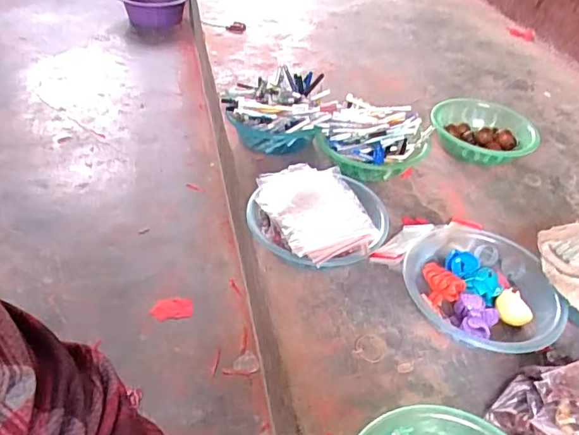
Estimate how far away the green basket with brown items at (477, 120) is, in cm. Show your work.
Opposite edges: (429, 120), (539, 144)
True size ≈ 25.8 cm
Size in the image = sqrt((539 - 429)^2 + (144 - 120)^2) = 113 px
Focal length ≈ 500 px
Depth = focal length * true size / size in the image = 500 * 25.8 / 113 = 114.2 cm
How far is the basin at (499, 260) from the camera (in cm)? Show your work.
Opposite edges: (402, 261), (567, 320)
True size ≈ 27.8 cm
Size in the image = sqrt((567 - 402)^2 + (320 - 261)^2) = 175 px
Depth = focal length * true size / size in the image = 500 * 27.8 / 175 = 79.4 cm
